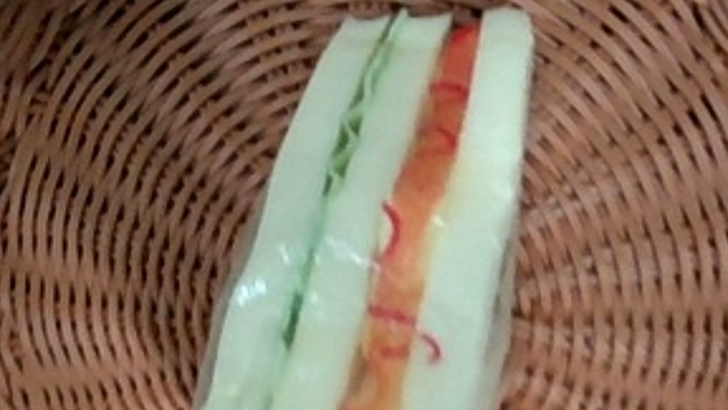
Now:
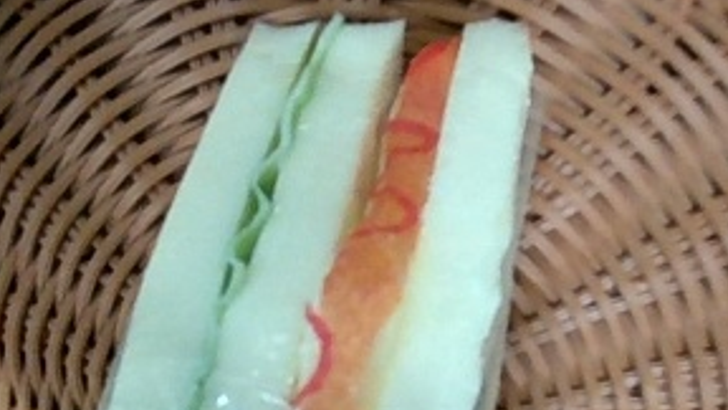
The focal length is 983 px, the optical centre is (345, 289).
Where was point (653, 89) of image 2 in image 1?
[595, 44]
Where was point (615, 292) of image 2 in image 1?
[573, 195]
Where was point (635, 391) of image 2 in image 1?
[591, 269]
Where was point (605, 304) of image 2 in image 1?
[566, 205]
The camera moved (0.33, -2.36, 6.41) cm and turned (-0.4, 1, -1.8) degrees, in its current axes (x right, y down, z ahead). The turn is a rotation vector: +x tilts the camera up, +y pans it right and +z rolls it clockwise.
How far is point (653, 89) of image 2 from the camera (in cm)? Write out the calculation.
Match in image 1: (595, 44)
Lens distortion: small
Without the rotation = (595, 44) rotated by (0.4, -1, 1.8) degrees = (585, 45)
Parallax in x = 585 - 653 = -68 px
Pixels from centre = 585 - 345 = 240 px
Depth = (focal length * move right - pixels from centre * move ahead) / parallax = (983 * 0.33 - 240 * 6.41) / (-68) = (324.39 - 1538.4) / (-68) = -1214.01 / (-68) = 17.9 cm
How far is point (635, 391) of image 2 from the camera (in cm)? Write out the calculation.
Match in image 1: (591, 269)
Lens distortion: small
Without the rotation = (591, 269) rotated by (0.4, -1, 1.8) degrees = (573, 270)
Parallax in y = 270 - 391 = -121 px
Pixels from centre = 270 - 289 = -19 px
Depth = (focal length * move down - pixels from centre * move ahead) / parallax = (983 * (-2.36) - (-19) * 6.41) / (-121) = (-2319.88 - (-121.79)) / (-121) = -2198.09 / (-121) = 18.2 cm
